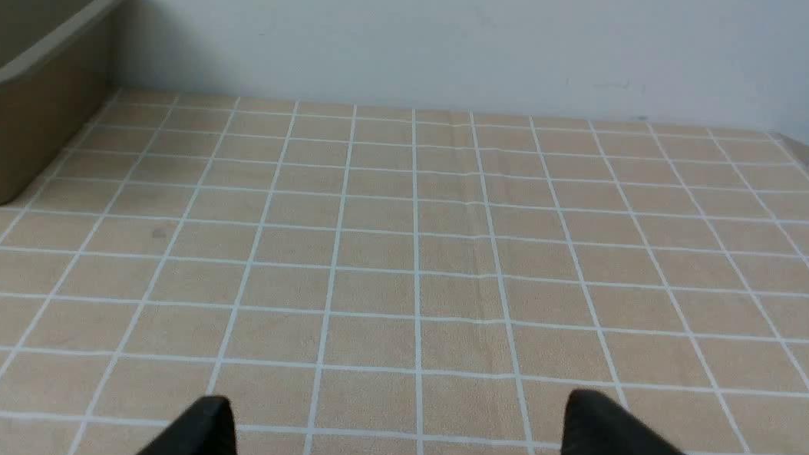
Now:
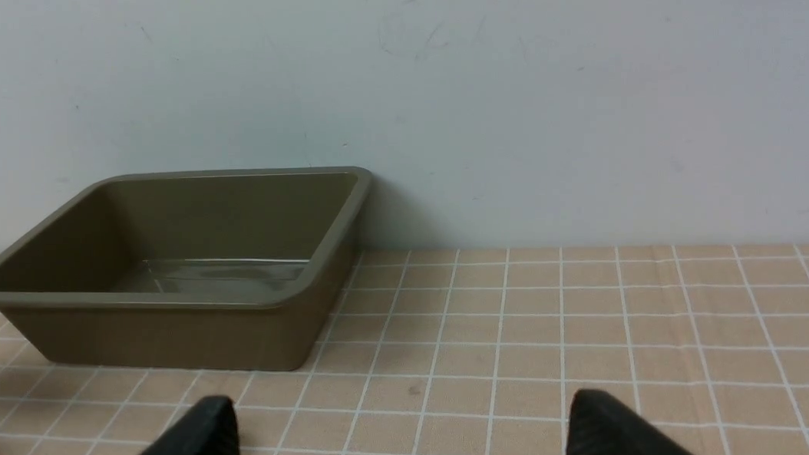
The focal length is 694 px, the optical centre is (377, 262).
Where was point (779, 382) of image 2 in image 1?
[562, 239]
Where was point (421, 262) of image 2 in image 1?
[192, 105]
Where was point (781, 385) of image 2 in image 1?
[564, 242]
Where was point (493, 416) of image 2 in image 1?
[253, 262]
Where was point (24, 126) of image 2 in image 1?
out of view
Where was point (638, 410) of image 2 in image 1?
[416, 260]
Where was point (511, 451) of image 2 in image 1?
[268, 298]
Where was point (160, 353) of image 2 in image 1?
out of view
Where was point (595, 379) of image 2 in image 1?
[375, 229]
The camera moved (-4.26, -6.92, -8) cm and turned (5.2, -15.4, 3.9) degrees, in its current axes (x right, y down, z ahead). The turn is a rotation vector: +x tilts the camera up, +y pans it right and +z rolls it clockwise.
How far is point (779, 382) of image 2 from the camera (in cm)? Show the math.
Same point in image 1: (562, 239)
Lens distortion: small
Without the rotation = (562, 239) rotated by (-5.2, 15.4, -3.9) degrees = (783, 282)
Parallax in y = 282 - 382 = -100 px
Pixels from centre = 282 - 262 = 20 px
Depth = (focal length * move down - pixels from centre * move ahead) / parallax = (694 * (-6.92) - 20 * (-8)) / (-100) = (-4802.48 - (-160)) / (-100) = -4642.48 / (-100) = 46.4 cm
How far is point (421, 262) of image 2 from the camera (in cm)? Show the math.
Same point in image 1: (192, 105)
Lens distortion: small
Without the rotation = (192, 105) rotated by (-5.2, 15.4, -3.9) degrees = (376, 181)
Parallax in y = 181 - 262 = -81 px
Pixels from centre = 181 - 262 = -81 px
Depth = (focal length * move down - pixels from centre * move ahead) / parallax = (694 * (-6.92) - (-81) * (-8)) / (-81) = (-4802.48 - 648) / (-81) = -5450.48 / (-81) = 67.3 cm
